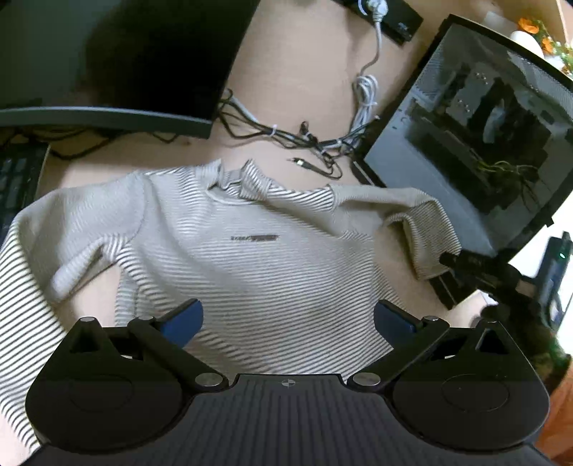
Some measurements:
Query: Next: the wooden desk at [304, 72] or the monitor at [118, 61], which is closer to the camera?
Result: the monitor
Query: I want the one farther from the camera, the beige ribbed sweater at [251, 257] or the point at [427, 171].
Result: the point at [427, 171]
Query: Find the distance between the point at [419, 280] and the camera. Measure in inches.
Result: around 14.8 inches
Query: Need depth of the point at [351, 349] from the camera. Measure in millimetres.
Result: around 226 millimetres
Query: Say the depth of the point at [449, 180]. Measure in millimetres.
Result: around 360 millimetres
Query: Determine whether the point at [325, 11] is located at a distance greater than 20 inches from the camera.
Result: nope
